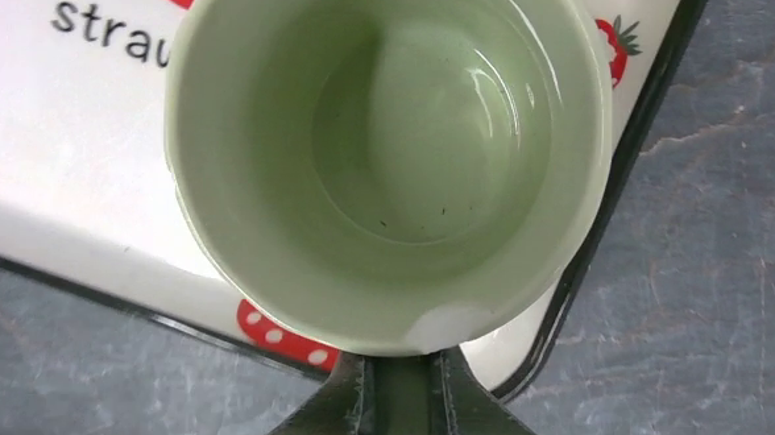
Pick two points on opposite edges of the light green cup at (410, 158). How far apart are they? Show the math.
Actual size ≈ 8.6 cm
Endpoints: (169, 158), (609, 158)
Size in pixels = 609 - 169 = 440 px
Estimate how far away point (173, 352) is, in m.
0.257
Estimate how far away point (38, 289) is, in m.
0.251
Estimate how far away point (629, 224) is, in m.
0.241
